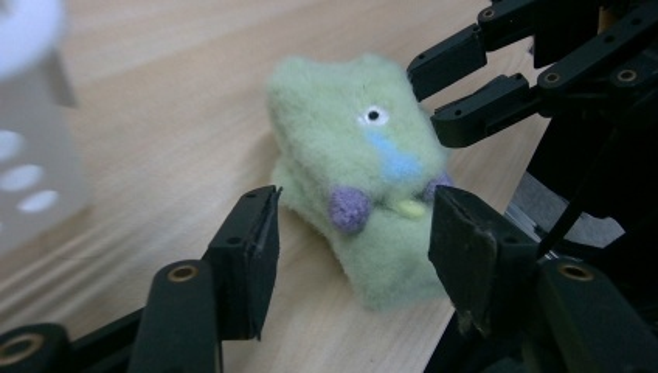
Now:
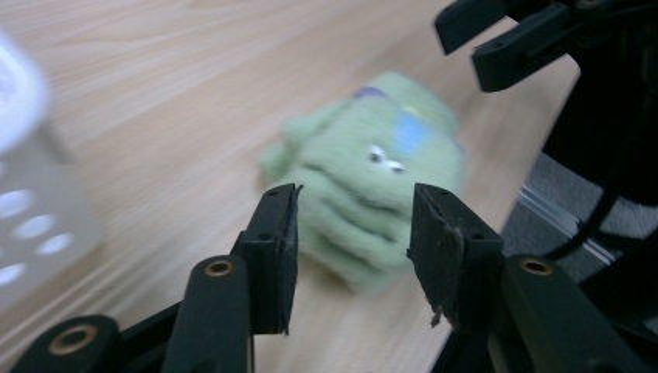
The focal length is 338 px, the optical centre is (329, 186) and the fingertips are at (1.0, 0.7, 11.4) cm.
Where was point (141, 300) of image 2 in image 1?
[133, 272]
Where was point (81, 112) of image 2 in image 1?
[73, 53]
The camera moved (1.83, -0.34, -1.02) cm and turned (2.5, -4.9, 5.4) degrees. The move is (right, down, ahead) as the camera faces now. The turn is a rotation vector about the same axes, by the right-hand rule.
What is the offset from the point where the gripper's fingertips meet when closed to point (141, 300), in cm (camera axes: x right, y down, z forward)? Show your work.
Match in image 1: (133, 272)
Lens distortion: small
Corrected for the turn = (133, 272) rotated by (-2.5, 4.9, -5.4) degrees = (177, 300)
Parallax in x = 177 - 141 = 36 px
Pixels from centre = 177 - 329 = -152 px
Depth = (focal length * move right - pixels from centre * move ahead) / parallax = (338 * 1.83 - (-152) * (-1.02)) / 36 = (618.54 - 155.04) / 36 = 463.5 / 36 = 12.9 cm
Right of the camera = (x - centre x) * depth / focal length = (141 - 329) * 12.9 / 338 = -7.2 cm
Down from the camera = (y - centre y) * depth / focal length = (300 - 186) * 12.9 / 338 = 4.4 cm
From the fingertips = (right, down, depth) - fingertips = (-7.2, 4.4, 12.9) - (1.0, 0.7, 11.4) = (-8.2, 3.7, 1.5) cm
Between the fingers? no
